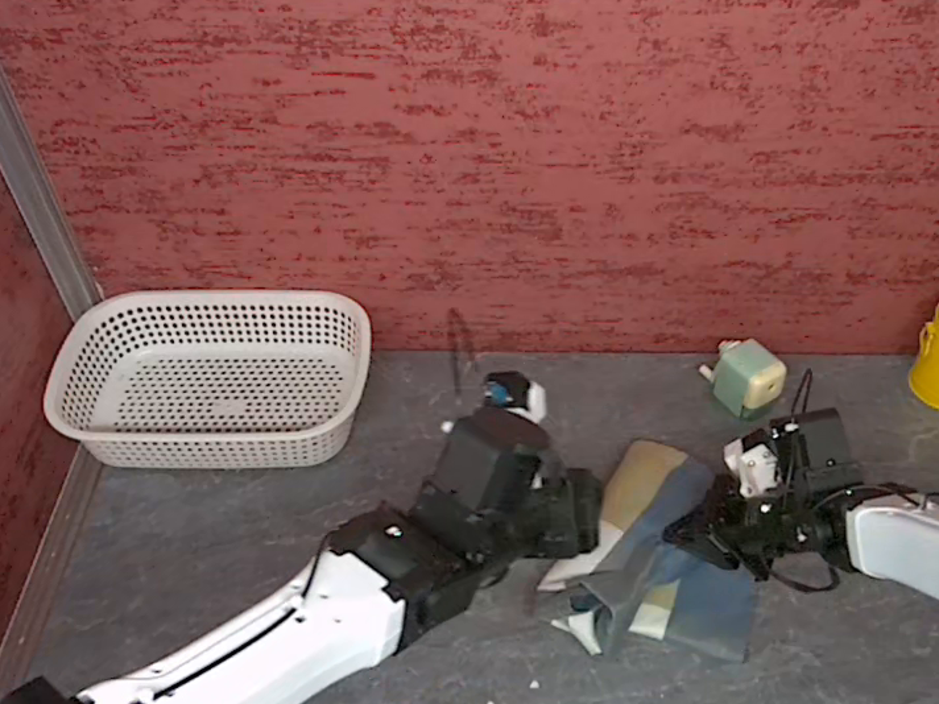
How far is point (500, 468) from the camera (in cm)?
62.6
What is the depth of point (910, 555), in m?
0.675
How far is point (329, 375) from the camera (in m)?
1.211
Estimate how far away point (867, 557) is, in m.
0.741
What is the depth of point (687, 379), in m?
1.223
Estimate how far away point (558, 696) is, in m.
0.945
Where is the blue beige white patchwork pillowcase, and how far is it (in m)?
(632, 580), 0.935 m
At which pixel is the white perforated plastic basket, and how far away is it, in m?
(259, 375), 1.211 m
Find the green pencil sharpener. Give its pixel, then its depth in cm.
(745, 379), 112.3 cm
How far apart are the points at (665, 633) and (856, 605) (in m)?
0.215
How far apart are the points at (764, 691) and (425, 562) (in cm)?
49.8
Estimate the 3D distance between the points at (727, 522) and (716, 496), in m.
0.027
